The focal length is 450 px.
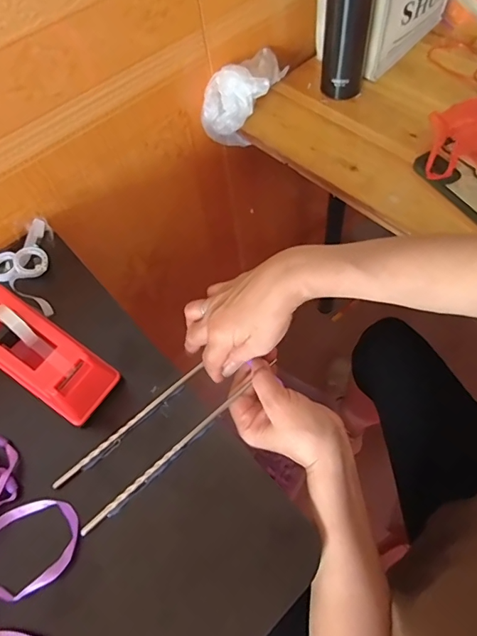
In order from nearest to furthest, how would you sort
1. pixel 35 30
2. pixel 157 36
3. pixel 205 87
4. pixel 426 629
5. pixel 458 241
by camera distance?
pixel 426 629 → pixel 458 241 → pixel 35 30 → pixel 157 36 → pixel 205 87

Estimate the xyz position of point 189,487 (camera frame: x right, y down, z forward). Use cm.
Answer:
(-4.2, 14.7, 40.5)

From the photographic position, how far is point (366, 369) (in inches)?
28.31

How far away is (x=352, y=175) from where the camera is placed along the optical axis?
0.589 metres

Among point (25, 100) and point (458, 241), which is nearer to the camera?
point (458, 241)

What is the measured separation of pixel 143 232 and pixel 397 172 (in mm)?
430

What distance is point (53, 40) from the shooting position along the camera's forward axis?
1.551 ft

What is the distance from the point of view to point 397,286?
0.377m

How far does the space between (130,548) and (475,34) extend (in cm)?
91.1

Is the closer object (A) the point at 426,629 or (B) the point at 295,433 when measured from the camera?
(A) the point at 426,629

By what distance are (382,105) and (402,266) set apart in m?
0.416

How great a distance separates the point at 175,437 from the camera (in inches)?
16.97

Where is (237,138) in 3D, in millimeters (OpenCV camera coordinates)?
(-1, -294, 705)

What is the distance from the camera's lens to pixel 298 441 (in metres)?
0.398

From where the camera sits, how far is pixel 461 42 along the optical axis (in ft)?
2.367

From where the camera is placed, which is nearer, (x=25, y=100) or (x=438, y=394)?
(x=25, y=100)

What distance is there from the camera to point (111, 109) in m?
0.576

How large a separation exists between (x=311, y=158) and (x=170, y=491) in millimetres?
460

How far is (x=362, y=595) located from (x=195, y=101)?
2.096 feet

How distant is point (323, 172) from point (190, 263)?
412 mm

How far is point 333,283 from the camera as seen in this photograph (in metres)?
0.372

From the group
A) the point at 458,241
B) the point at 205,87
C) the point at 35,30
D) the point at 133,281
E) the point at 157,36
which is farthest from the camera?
the point at 133,281

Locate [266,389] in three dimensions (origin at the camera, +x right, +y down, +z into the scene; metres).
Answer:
(0.026, 0.064, 0.411)
